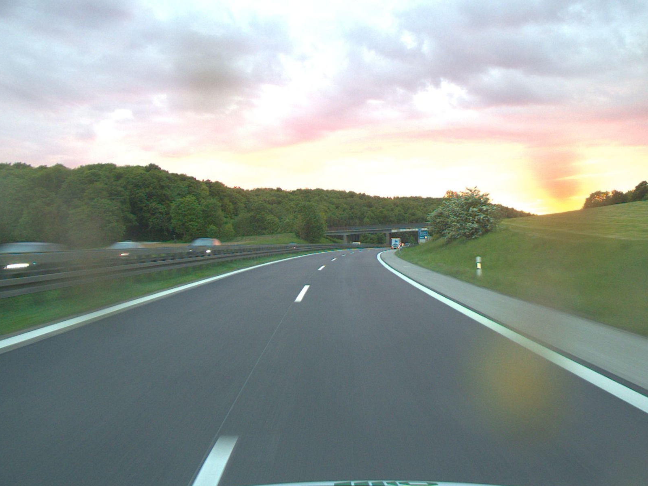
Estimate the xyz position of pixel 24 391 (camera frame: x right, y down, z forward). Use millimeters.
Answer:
(-3002, 1419, 6717)

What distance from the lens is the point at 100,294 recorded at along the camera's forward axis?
15.9 metres

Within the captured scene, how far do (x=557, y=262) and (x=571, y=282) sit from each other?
22.9ft

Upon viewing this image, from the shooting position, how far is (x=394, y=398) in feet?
20.9

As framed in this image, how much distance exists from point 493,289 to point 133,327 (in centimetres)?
1262

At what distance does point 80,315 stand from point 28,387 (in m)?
6.51

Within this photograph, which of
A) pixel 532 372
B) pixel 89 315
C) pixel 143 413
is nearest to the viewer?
pixel 143 413

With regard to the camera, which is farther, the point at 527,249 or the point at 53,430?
the point at 527,249

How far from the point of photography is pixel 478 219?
2222 inches

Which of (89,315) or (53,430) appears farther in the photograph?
(89,315)

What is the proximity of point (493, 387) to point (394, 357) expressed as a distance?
190 centimetres

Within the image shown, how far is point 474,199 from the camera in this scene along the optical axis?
56.6 meters

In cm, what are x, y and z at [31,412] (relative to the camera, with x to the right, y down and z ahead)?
(-258, 143, 590)

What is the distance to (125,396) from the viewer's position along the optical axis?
6.47m

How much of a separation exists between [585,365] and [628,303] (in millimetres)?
5332

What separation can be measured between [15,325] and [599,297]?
11.4 meters

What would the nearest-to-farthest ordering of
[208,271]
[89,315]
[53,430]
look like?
[53,430]
[89,315]
[208,271]

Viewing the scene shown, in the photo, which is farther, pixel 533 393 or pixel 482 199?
pixel 482 199

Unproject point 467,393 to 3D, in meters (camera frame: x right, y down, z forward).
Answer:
(1.44, 1.44, 6.52)

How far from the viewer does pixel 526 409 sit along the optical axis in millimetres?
5945

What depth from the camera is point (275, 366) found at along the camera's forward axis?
7.88 meters

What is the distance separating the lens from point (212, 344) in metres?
9.54

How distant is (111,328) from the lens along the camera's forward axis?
37.1ft
